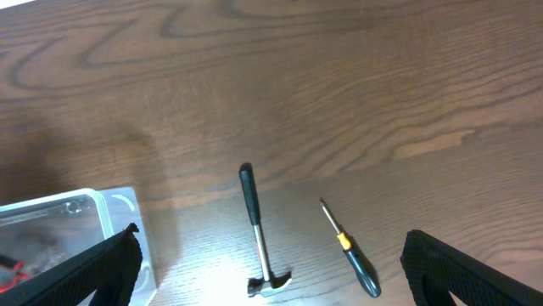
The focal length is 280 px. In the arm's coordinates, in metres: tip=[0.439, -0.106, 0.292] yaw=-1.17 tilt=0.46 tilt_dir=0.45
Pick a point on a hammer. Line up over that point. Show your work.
Hammer: pixel (265, 286)
Spot straight below the gripper: (275, 182)
Gap right in the picture ~ -0.015 m
Gap up in the picture ~ -0.148 m
Picture right, in the arm's axes = (cos(yaw), sin(yaw)) = (cos(-1.17), sin(-1.17)) = (0.390, -0.921)
Picture up, in the arm's axes = (-sin(yaw), cos(yaw)) = (0.921, 0.390)
Move = gap right * picture right + gap up * picture up = -0.015 * (0.390, -0.921) + (-0.148) * (0.921, 0.390) = (-0.142, -0.044) m
New position = tip + move = (0.439, -0.106) + (-0.142, -0.044) = (0.297, -0.150) m
Distance to move = sqrt((-0.142)**2 + (-0.044)**2) = 0.149 m
Lined up already (within 0.02 m)? 0.149 >= 0.02, so no
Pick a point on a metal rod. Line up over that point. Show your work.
Metal rod: pixel (260, 245)
Spot straight below the gripper: (275, 182)
Gap right in the picture ~ -0.021 m
Gap up in the picture ~ -0.090 m
Picture right, in the arm's axes = (cos(yaw), sin(yaw)) = (cos(-1.17), sin(-1.17)) = (0.390, -0.921)
Picture up, in the arm's axes = (-sin(yaw), cos(yaw)) = (0.921, 0.390)
Move = gap right * picture right + gap up * picture up = -0.021 * (0.390, -0.921) + (-0.090) * (0.921, 0.390) = (-0.091, -0.016) m
New position = tip + move = (0.439, -0.106) + (-0.091, -0.016) = (0.348, -0.122) m
Distance to move = sqrt((-0.091)**2 + (-0.016)**2) = 0.092 m
Lined up already (within 0.02 m)? 0.092 >= 0.02, so no
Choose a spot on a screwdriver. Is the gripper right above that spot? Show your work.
Screwdriver: pixel (366, 276)
Spot straight below the gripper: (275, 182)
Gap right in the picture ~ 0.127 m
Gap up in the picture ~ -0.129 m
Picture right, in the arm's axes = (cos(yaw), sin(yaw)) = (cos(-1.17), sin(-1.17)) = (0.390, -0.921)
Picture up, in the arm's axes = (-sin(yaw), cos(yaw)) = (0.921, 0.390)
Move = gap right * picture right + gap up * picture up = 0.127 * (0.390, -0.921) + (-0.129) * (0.921, 0.390) = (-0.069, -0.167) m
New position = tip + move = (0.439, -0.106) + (-0.069, -0.167) = (0.370, -0.273) m
Distance to move = sqrt((-0.069)**2 + (-0.167)**2) = 0.181 m
Lined up (within 0.02 m)? 0.181 >= 0.02, so no
